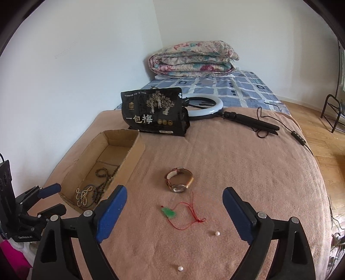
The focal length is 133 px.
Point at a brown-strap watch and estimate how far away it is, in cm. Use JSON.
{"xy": [180, 180], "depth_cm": 28.8}
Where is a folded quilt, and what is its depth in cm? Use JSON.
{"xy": [192, 58], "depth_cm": 88.2}
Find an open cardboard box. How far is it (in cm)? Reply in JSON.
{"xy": [133, 151], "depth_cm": 32.6}
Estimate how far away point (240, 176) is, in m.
0.276
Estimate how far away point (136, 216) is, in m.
0.249
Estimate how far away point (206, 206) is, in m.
0.243
